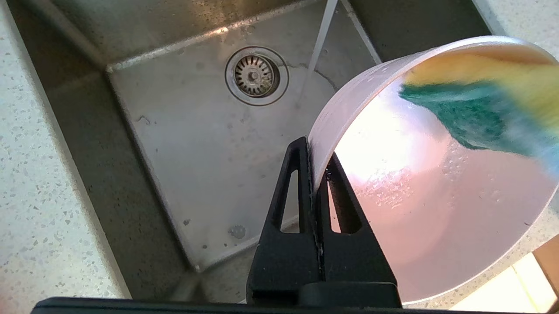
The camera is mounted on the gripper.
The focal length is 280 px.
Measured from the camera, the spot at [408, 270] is 0.158m away.
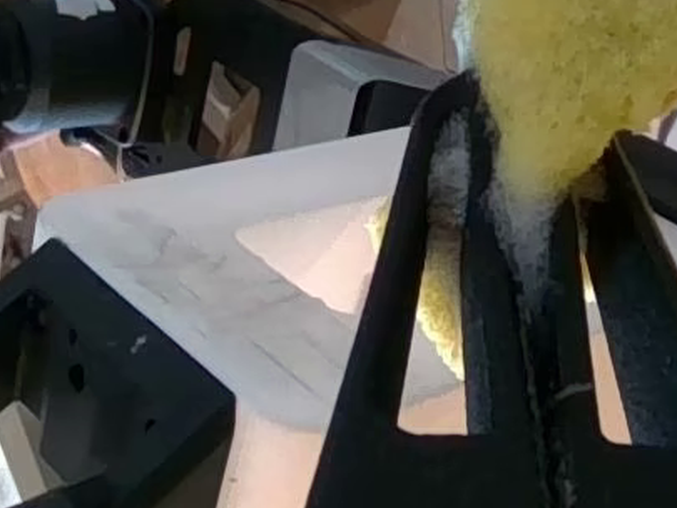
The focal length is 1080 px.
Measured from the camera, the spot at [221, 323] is 0.314m away.
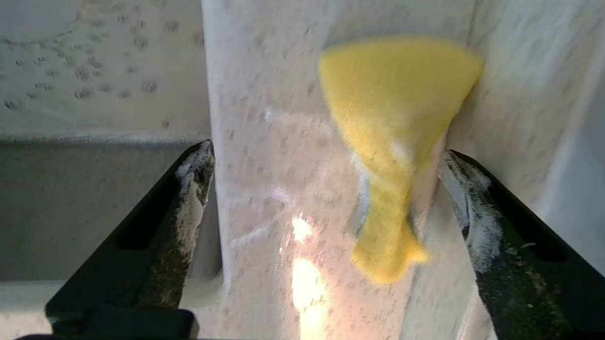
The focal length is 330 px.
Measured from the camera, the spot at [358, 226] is 0.158m away.
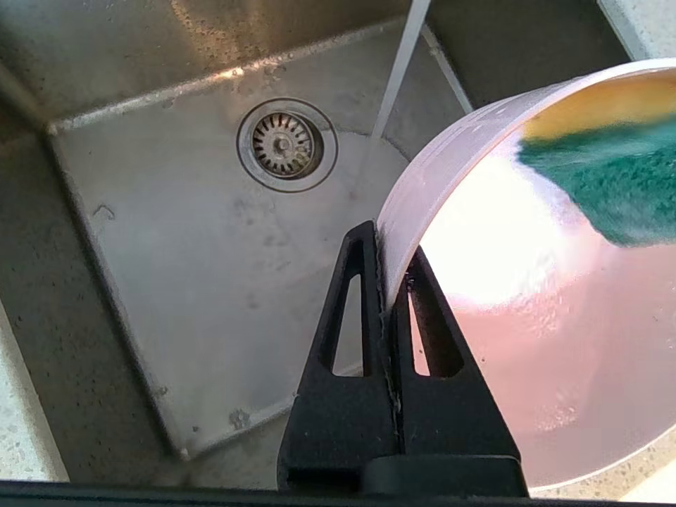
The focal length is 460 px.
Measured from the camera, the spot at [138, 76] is 0.484m away.
